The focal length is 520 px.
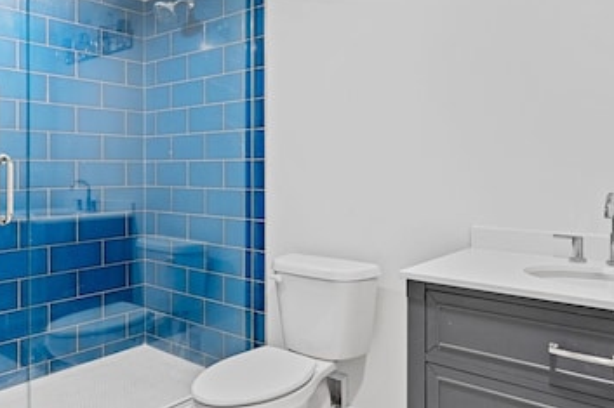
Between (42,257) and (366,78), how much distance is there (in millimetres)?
1692

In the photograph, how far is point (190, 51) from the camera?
245cm

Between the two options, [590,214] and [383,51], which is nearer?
[590,214]

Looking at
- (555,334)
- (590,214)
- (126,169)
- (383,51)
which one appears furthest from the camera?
(126,169)

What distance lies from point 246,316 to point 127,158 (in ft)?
3.09

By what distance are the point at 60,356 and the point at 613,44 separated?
2478 mm

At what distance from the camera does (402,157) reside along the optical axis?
202 centimetres

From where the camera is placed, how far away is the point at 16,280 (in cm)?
242

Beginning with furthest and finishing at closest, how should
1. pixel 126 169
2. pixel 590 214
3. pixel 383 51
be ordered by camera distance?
pixel 126 169, pixel 383 51, pixel 590 214

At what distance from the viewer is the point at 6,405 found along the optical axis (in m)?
2.23

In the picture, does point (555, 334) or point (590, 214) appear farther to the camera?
point (590, 214)

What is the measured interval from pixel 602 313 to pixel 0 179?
2.29 m

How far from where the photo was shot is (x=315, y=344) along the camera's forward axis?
6.71ft

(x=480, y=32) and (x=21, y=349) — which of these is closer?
(x=480, y=32)

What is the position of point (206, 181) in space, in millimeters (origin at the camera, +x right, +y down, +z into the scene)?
(-487, -115, 2508)

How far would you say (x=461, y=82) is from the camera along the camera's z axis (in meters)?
1.85

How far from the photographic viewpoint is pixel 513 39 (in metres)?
1.74

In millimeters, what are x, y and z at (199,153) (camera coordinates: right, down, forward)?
(-521, -249, 2496)

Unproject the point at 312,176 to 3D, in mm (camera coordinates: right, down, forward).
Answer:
(23, -129, 2304)

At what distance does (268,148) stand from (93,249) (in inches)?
38.3

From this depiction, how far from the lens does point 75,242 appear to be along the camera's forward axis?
2489 mm

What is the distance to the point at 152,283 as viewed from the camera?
2.59 meters

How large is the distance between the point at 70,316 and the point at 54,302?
0.10m
